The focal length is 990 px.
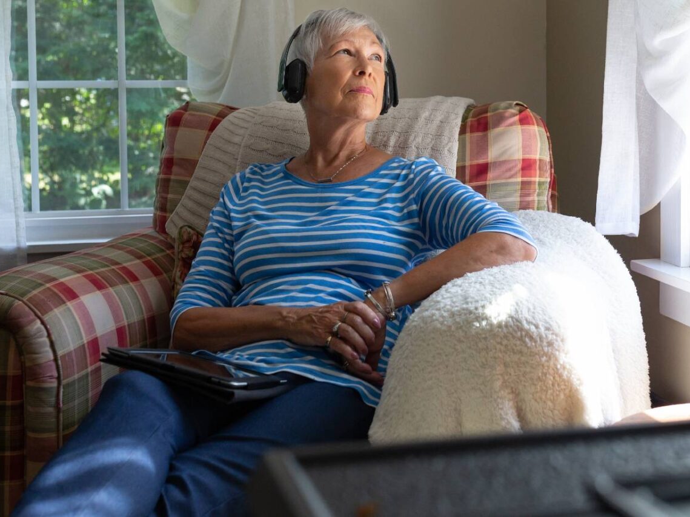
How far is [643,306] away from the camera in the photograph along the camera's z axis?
7.16 ft

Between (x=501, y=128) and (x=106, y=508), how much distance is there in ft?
4.03

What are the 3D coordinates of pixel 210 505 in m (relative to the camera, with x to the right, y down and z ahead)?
(-0.17, 0.31, 1.26)

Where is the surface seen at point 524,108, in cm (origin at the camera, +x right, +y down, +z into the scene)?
(39, -32, 211)

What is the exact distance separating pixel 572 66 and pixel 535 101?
283mm

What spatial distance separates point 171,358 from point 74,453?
0.28m

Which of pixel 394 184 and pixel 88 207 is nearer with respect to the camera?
pixel 394 184

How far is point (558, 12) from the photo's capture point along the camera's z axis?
104 inches

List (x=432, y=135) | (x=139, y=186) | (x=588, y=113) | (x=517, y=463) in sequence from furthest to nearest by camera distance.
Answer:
(x=139, y=186)
(x=588, y=113)
(x=432, y=135)
(x=517, y=463)

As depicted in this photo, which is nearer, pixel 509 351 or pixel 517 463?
pixel 517 463

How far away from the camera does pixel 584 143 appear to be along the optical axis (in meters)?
2.46

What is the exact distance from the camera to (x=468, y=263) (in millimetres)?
1550

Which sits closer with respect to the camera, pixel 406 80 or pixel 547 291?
pixel 547 291

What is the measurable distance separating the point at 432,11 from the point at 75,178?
110 cm

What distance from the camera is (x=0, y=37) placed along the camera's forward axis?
98.2 inches

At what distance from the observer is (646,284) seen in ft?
7.08

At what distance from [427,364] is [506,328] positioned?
0.11 metres

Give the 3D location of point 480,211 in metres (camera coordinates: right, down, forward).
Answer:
(0.23, -0.08, 1.64)

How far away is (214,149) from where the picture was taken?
85.5 inches

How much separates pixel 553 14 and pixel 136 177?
4.11 feet

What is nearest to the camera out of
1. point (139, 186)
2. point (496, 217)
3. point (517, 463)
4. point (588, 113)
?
point (517, 463)

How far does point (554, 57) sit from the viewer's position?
106 inches

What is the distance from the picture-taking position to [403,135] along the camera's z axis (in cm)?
207
